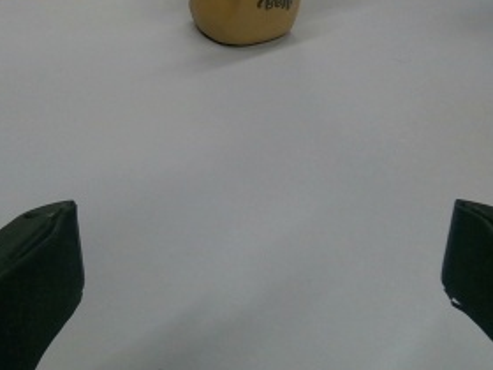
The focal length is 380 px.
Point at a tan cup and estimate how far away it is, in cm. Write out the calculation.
Pixel: (243, 11)
Edge pixels: (192, 13), (296, 13)
Size in the image = 296 - 192 = 104 px
Real size ~ 7.9 cm
Depth = focal length * real size / size in the image = 380 * 7.9 / 104 = 28.9 cm
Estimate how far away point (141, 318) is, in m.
0.137
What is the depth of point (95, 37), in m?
0.281
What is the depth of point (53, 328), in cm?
8.0
